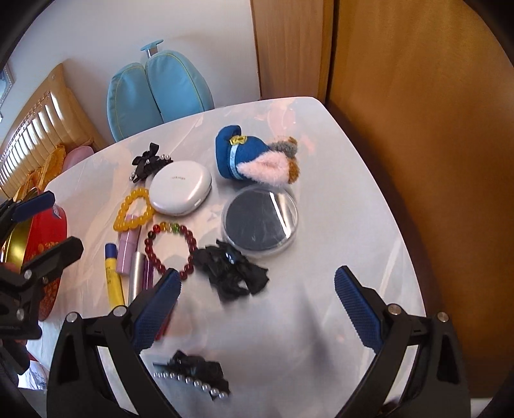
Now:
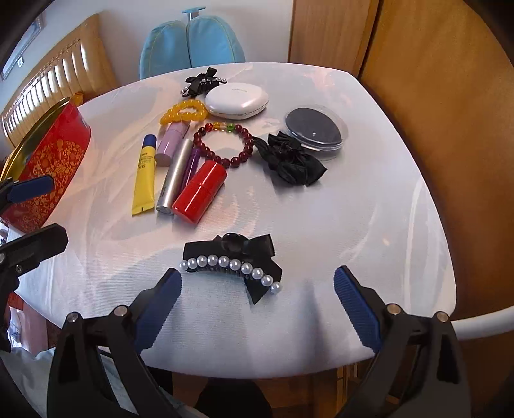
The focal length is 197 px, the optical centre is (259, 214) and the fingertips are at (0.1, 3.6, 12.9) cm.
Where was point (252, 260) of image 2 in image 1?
[200, 379]
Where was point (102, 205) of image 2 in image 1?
[90, 308]
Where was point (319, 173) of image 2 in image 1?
[262, 283]
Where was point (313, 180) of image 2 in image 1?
[257, 290]
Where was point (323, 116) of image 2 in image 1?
[266, 205]
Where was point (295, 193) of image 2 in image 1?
[240, 304]
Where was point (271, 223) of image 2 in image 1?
[220, 339]
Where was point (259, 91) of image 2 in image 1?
[199, 174]
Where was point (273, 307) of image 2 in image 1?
[229, 401]
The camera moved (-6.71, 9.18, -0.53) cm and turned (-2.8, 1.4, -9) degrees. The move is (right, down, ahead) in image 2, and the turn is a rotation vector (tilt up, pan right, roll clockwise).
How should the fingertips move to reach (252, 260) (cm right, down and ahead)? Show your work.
Same point in image 1: (200, 379)
Lens distortion: too large to triangulate
Depth ≈ 12.7 cm
Right of the camera = (x − centre x) × depth ÷ focal length = (252 − 259) × 12.7 ÷ 197 = -0.5 cm
Down from the camera = (y − centre y) × depth ÷ focal length = (260 − 214) × 12.7 ÷ 197 = 3.0 cm
From the fingertips = (right, down, depth) − fingertips = (-0.5, 3.0, 12.7) − (0.1, 3.6, 12.9) = (-0.6, -0.6, -0.2) cm
Between the fingers? yes
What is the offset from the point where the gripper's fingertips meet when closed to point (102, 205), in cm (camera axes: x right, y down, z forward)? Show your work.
Same point in image 1: (90, 308)
Lens distortion: too large to triangulate
Depth ≈ 17.2 cm
Right of the camera ≈ -17.8 cm
Down from the camera ≈ -1.0 cm
From the fingertips = (right, down, depth) − fingertips = (-17.8, -1.0, 17.2) − (0.1, 3.6, 12.9) = (-17.9, -4.6, 4.3) cm
Between the fingers? no
